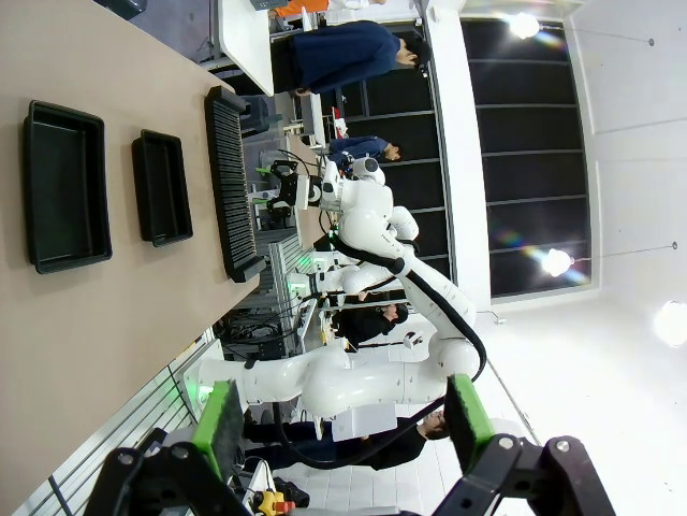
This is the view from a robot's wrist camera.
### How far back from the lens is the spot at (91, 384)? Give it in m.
0.404 metres.

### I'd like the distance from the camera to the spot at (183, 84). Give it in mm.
717 millimetres.

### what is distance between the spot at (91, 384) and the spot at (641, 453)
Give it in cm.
329.6 centimetres.

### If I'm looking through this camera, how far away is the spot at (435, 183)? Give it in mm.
5298 millimetres.

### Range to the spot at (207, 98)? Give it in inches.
33.0 inches.

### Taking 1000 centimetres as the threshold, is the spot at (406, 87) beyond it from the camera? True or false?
False.

